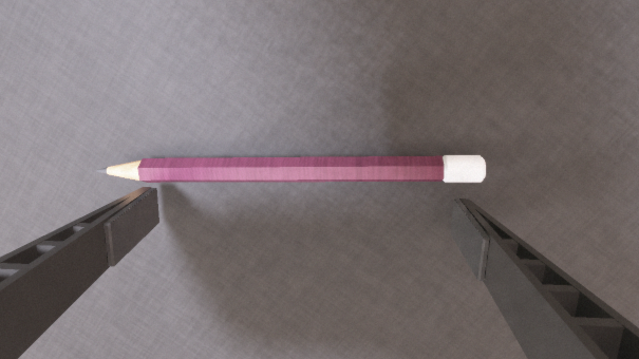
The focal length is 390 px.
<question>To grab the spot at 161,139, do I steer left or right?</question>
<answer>Looks like left.</answer>
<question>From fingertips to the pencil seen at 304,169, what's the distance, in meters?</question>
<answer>0.015 m from the fingertips.</answer>
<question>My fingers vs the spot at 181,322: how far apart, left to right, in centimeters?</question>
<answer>I'd say 4.9 cm left.</answer>
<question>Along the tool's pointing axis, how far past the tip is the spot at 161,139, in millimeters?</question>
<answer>Approximately 8 mm.</answer>
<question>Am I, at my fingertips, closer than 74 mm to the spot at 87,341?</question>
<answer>No</answer>
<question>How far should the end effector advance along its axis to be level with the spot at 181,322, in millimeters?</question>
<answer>That'd be 9 mm.</answer>
